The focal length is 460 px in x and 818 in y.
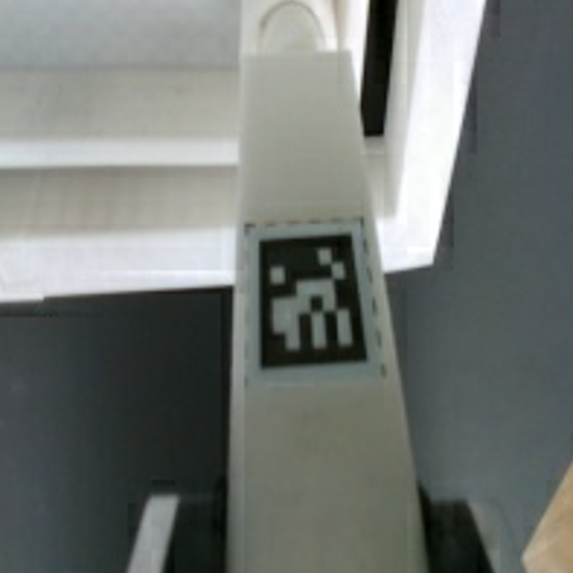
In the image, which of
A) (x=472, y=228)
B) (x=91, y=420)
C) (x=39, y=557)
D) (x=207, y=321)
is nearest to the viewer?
(x=472, y=228)

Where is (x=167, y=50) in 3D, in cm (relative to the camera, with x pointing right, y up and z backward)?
(-4.7, 5.3, -18.4)

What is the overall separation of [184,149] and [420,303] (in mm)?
151

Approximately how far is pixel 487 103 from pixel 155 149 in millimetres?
144

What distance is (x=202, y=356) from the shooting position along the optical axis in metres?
0.277

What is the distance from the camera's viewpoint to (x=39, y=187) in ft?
0.649

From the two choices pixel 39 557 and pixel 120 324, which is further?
pixel 39 557

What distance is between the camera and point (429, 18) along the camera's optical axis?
15.4 cm

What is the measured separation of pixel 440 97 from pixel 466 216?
0.080 metres

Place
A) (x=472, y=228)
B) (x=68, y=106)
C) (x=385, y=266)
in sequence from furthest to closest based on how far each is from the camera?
(x=472, y=228), (x=385, y=266), (x=68, y=106)

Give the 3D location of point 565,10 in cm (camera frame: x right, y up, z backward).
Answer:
(11.5, 6.4, -18.7)

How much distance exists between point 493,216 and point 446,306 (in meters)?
0.042

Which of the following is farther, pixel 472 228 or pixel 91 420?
pixel 91 420

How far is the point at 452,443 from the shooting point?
33.4 centimetres

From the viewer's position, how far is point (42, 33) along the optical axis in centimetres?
17.9

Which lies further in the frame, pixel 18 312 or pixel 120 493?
pixel 120 493

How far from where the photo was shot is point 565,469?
0.359m

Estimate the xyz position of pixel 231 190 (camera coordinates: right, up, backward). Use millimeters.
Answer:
(-23, 23, -194)

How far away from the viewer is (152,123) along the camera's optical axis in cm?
17.5

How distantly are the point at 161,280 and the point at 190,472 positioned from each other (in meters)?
0.157

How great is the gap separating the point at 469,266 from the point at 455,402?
3.07 inches

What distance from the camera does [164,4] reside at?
0.176 meters

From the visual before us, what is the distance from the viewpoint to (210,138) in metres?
0.173
